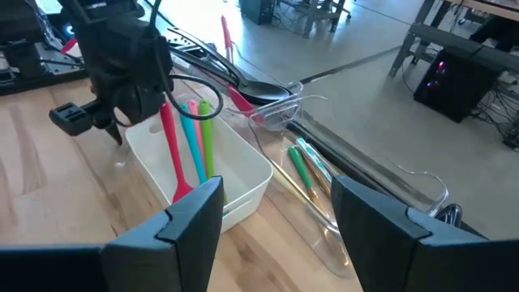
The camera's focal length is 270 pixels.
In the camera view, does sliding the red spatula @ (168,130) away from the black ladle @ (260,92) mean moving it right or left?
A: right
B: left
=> B
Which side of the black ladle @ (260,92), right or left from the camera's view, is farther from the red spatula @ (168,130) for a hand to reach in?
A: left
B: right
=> B
